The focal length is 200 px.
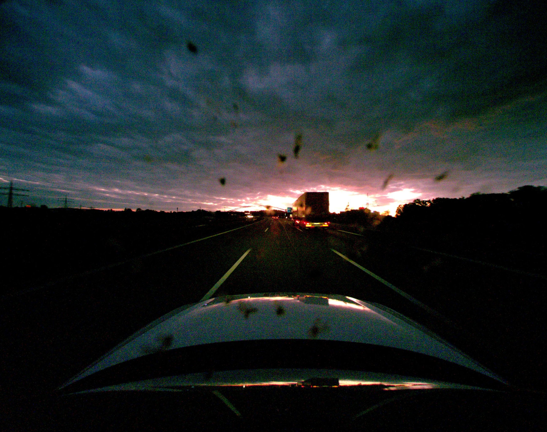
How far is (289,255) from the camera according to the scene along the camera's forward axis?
7661mm

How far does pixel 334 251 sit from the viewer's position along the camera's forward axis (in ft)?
27.7

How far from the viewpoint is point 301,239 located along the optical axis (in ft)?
42.8

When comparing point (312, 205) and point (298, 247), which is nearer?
point (298, 247)

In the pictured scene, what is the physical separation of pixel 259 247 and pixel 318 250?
2803 mm

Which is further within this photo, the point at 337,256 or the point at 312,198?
the point at 312,198

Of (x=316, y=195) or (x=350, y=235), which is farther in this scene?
(x=316, y=195)

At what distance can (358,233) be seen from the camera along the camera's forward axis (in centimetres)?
1633

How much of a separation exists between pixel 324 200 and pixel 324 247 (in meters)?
11.2

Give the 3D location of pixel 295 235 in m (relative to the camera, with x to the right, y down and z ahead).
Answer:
(1.40, 1.55, 15.54)

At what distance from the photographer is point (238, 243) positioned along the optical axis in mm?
11425

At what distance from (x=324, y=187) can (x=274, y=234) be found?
7396 millimetres

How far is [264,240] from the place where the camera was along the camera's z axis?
12494 mm

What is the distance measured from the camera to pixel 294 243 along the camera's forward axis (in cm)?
1093

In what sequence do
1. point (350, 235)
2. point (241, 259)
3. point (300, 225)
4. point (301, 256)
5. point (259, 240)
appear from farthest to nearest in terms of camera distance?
point (300, 225)
point (350, 235)
point (259, 240)
point (301, 256)
point (241, 259)

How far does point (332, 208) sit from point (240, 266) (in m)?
15.5

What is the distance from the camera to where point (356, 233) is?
16377mm

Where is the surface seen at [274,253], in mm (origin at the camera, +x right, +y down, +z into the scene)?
(-129, 1529, 8111)

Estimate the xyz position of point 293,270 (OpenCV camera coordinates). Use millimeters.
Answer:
(448, 1499, 5556)

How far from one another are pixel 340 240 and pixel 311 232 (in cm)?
539

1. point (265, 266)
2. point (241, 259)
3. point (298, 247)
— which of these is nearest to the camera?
point (265, 266)

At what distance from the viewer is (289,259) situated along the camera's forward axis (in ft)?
22.9

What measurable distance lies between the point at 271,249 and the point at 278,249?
31 centimetres
